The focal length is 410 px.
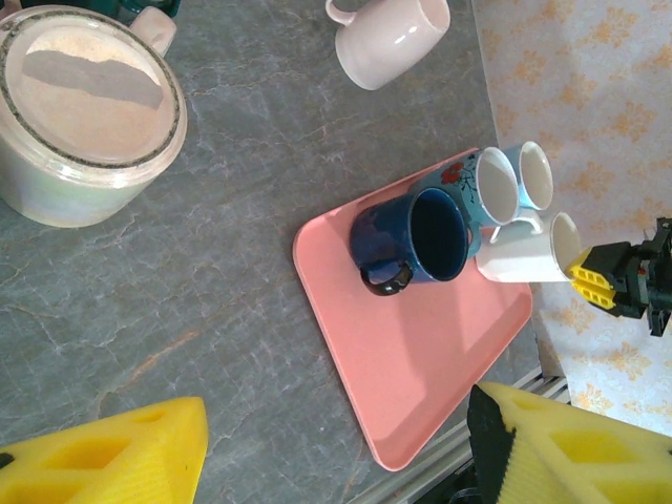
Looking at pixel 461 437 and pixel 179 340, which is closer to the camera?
pixel 179 340

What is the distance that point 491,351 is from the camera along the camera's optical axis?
561 mm

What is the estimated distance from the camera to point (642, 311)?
441 millimetres

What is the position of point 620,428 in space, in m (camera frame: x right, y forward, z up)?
(0.047, 0.066, -0.028)

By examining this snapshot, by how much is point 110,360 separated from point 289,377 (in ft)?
0.479

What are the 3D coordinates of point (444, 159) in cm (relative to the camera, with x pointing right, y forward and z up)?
(15.3, 55.4, 12.6)

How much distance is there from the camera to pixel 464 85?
0.613 meters

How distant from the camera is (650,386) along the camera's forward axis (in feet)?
2.007

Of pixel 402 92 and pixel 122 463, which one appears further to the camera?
pixel 402 92

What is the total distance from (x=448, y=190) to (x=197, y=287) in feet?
0.854

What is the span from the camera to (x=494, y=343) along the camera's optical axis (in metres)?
0.569

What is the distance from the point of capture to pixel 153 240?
1.000ft

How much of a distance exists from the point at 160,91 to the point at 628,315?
1.666 feet

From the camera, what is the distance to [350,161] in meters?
0.442

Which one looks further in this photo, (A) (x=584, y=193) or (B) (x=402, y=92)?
(A) (x=584, y=193)

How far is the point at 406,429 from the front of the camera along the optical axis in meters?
0.442

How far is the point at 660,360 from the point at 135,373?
2.285 ft
